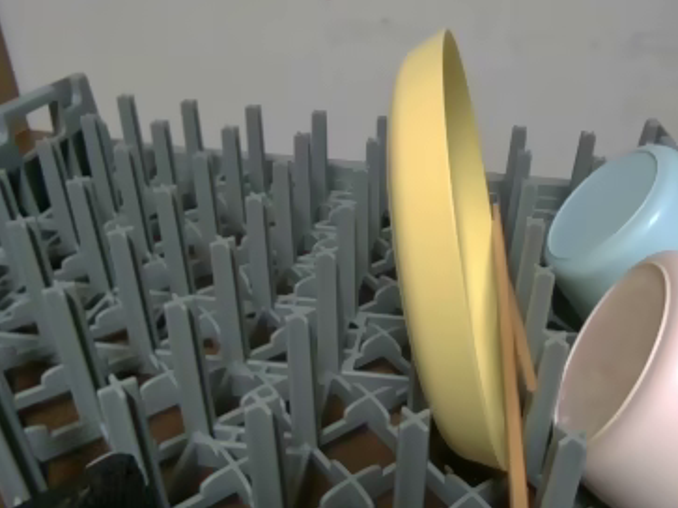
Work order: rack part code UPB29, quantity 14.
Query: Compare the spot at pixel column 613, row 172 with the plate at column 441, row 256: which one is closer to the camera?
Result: the plate at column 441, row 256
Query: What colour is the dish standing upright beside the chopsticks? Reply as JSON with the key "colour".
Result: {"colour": "yellow"}
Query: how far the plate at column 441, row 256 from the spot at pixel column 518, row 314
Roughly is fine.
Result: 0.13 metres
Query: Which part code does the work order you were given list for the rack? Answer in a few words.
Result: Part code UPB29
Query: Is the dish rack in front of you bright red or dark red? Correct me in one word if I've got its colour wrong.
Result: Grey
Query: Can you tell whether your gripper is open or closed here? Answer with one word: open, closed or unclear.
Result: Unclear
